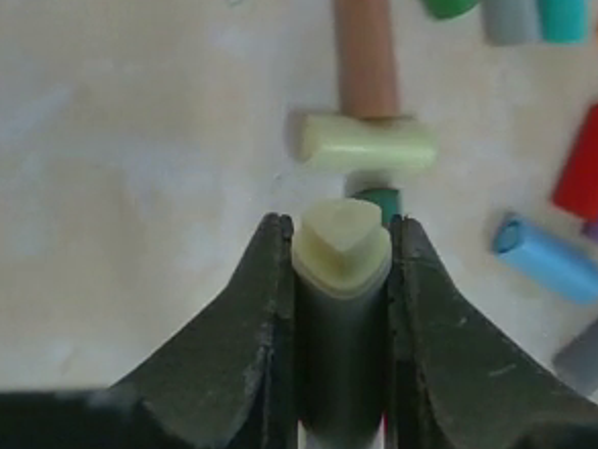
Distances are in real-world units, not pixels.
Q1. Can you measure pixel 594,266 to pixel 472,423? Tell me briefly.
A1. Somewhere around 0.175 metres.

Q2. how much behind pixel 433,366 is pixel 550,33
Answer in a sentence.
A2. That's about 0.131 metres.

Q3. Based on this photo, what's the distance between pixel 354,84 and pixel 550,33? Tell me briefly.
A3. Roughly 0.055 metres in a straight line.

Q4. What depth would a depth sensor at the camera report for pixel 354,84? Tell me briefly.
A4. 0.203 metres.

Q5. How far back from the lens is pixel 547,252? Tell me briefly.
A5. Close to 0.224 metres.

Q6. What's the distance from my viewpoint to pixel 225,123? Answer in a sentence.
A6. The depth is 0.201 metres.

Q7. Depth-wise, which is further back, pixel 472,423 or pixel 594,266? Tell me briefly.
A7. Probably pixel 594,266.

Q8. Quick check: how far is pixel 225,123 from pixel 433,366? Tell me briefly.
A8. Approximately 0.124 metres.

